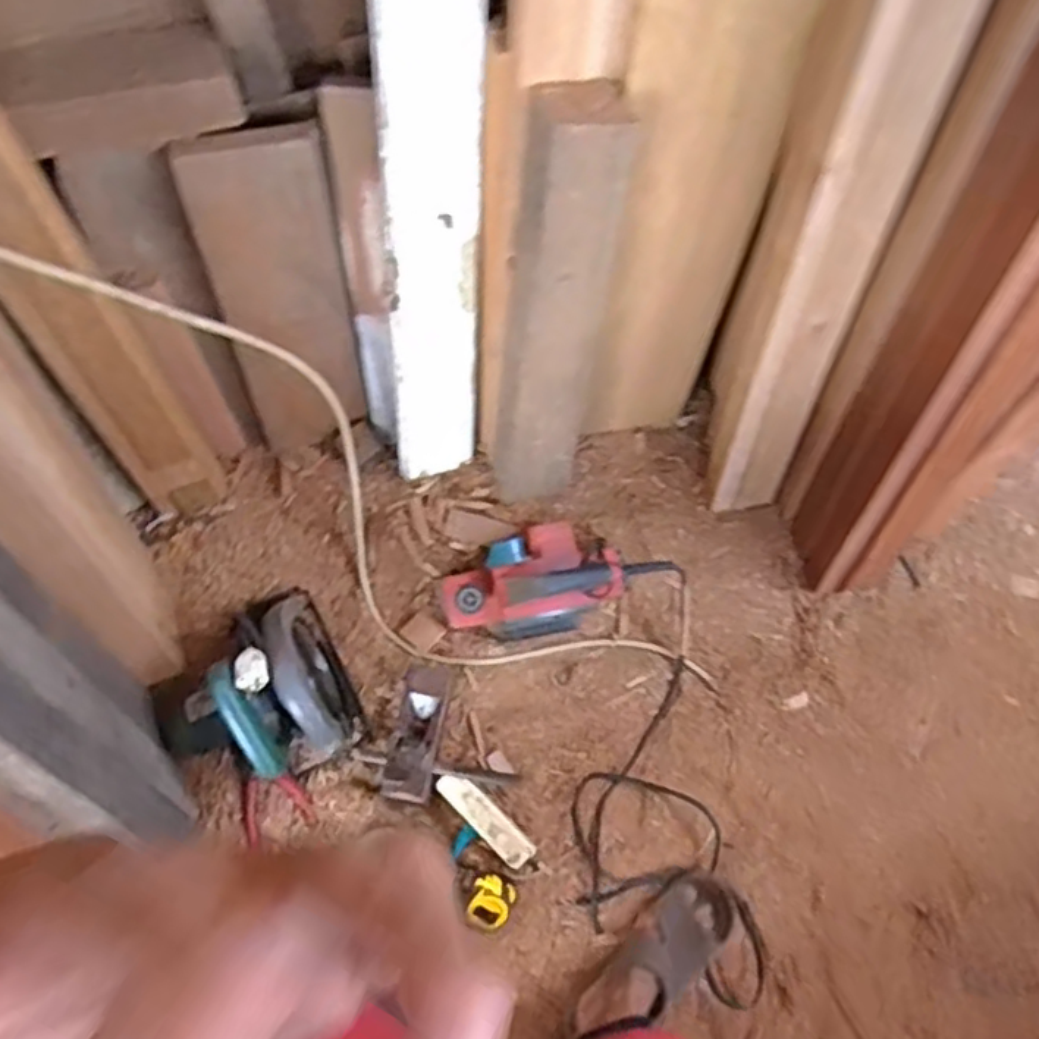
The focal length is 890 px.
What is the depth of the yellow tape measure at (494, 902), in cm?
120.9
